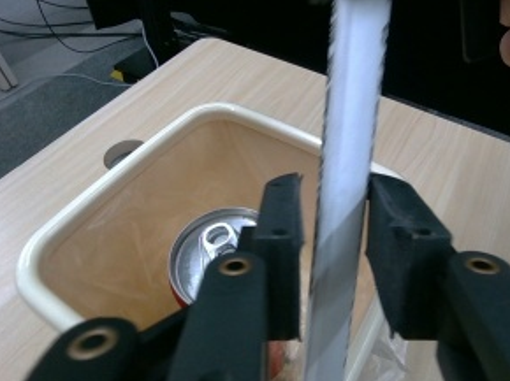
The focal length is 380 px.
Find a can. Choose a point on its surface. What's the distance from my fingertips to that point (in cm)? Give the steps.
Where the fingertips would meet: at (338, 206), depth ≈ 11.4 cm
Can: at (208, 237), depth ≈ 17.9 cm
Forward = object depth − fingertip depth = 17.9 − 11.4 = 6.5 cm
Right of the fingertips ≈ -5.5 cm
Down from the fingertips ≈ 1.9 cm
Distance = √(forward² + right² + down²) = √(6.5² + (-5.5)² + 1.9²) = 8.7 cm
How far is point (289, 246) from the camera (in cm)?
7.7
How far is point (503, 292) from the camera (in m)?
0.06
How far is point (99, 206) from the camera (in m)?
0.20
